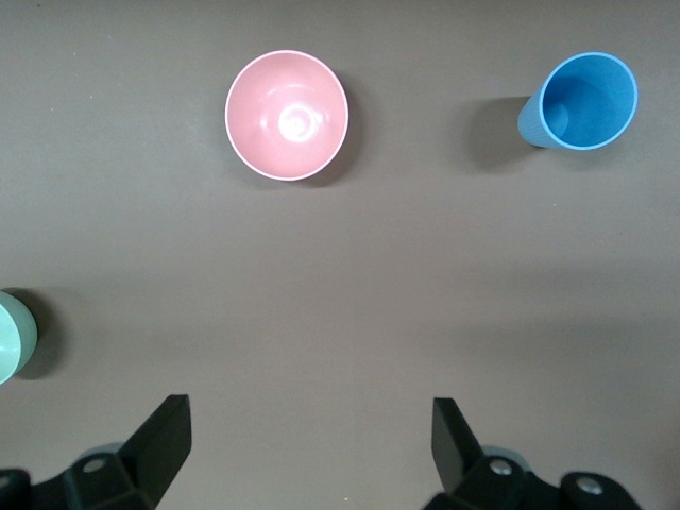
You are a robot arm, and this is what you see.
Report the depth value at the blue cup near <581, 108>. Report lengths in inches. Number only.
17.1
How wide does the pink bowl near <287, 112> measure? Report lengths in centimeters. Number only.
13.6
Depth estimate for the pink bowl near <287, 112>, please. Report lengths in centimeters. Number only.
48.8
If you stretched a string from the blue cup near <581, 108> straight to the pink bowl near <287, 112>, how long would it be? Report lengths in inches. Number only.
12.8
